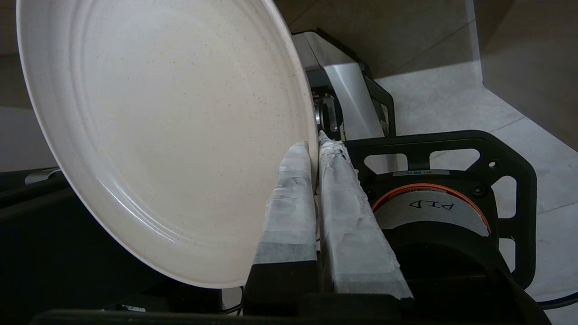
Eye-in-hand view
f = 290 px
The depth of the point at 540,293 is 1.082 meters.
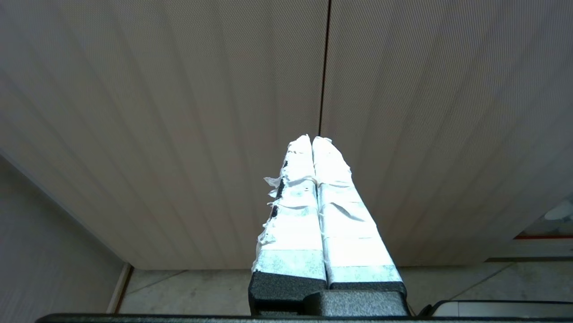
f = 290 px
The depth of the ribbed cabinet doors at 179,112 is 0.307 meters.
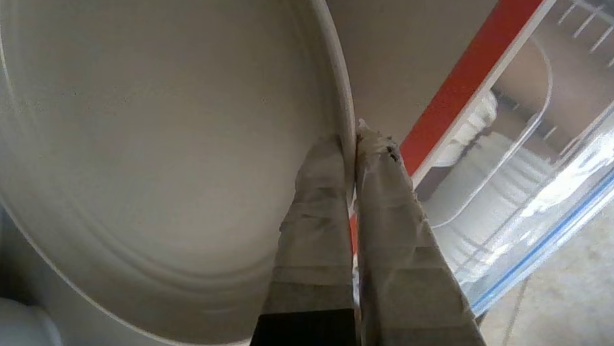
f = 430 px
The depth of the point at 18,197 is 0.192 meters.
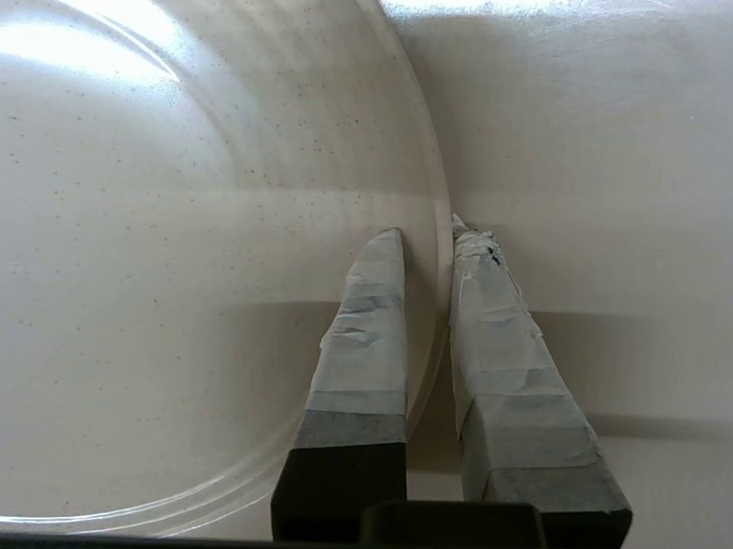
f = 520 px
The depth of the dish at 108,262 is 0.168 meters.
